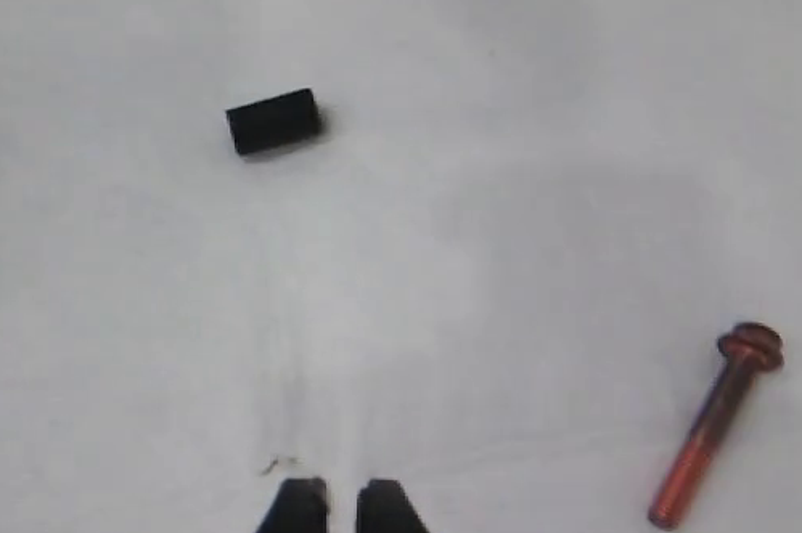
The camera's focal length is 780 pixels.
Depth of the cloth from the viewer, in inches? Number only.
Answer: 11.1
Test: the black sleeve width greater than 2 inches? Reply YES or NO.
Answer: NO.
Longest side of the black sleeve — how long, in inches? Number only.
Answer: 1.4
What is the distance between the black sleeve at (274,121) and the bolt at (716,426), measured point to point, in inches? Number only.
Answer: 7.4
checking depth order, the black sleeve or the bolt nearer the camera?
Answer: bolt
